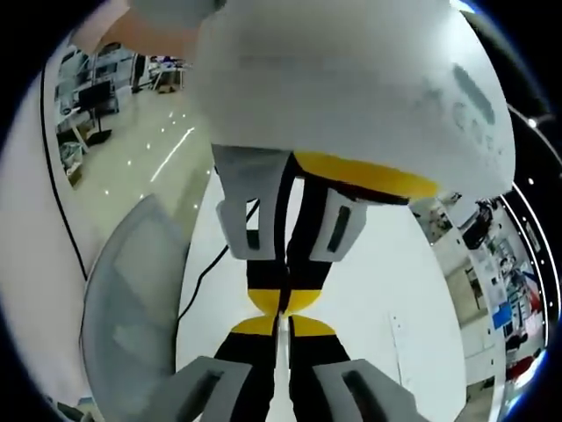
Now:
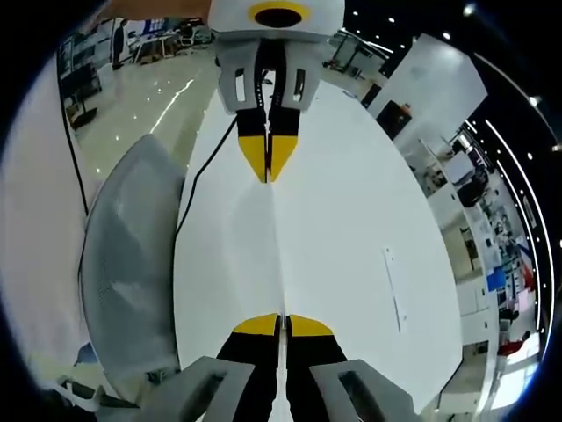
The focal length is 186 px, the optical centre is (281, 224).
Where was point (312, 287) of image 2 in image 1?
hidden
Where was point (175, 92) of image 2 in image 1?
[188, 128]
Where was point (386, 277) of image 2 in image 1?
[391, 342]
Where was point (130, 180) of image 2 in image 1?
[134, 241]
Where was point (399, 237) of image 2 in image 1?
[405, 300]
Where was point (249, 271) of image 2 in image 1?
hidden
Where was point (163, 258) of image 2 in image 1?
[167, 323]
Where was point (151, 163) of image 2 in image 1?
[157, 221]
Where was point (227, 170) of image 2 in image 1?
hidden
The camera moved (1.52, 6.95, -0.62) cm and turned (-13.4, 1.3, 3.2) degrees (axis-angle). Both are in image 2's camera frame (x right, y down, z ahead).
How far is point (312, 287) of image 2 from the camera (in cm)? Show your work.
Same point in image 1: hidden, so can't triangulate
Estimated depth ≈ 39.5 cm
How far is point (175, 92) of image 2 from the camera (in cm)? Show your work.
Same point in image 1: (188, 128)
Lens distortion: too large to triangulate
Estimated depth ≈ 207.9 cm
